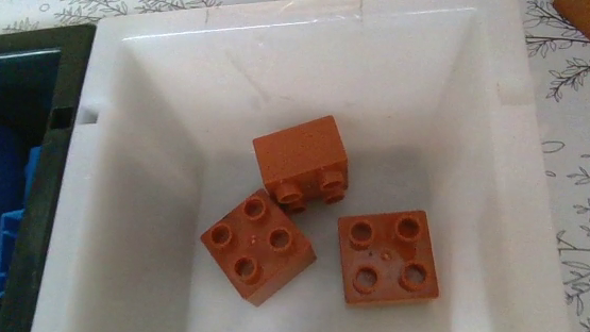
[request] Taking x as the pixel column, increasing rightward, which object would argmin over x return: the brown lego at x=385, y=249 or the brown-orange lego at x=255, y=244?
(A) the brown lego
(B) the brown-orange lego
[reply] B
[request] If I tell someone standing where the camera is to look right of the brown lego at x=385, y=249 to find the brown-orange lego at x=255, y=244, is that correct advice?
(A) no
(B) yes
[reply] A
